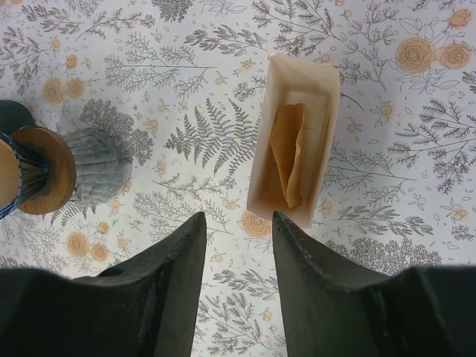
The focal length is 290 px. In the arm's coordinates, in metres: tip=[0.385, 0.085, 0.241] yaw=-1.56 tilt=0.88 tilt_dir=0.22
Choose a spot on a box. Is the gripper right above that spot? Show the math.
Box: pixel (294, 81)
Spot straight below the gripper: (270, 200)
Gap right in the image ~ 0.019 m
Gap up in the image ~ 0.125 m
Image right, in the arm's axes = (cos(yaw), sin(yaw)) = (cos(-1.56), sin(-1.56)) = (0.011, -1.000)
Image up, in the arm's axes = (-sin(yaw), cos(yaw)) = (1.000, 0.011)
Move = gap right * image right + gap up * image up = 0.019 * (0.011, -1.000) + 0.125 * (1.000, 0.011) = (0.125, -0.018) m
Target = tip + move = (0.385, 0.085) + (0.125, -0.018) = (0.510, 0.067) m
Distance to move = sqrt(0.125**2 + (-0.018)**2) = 0.126 m
Lined up (within 0.02 m)? 0.126 >= 0.02, so no
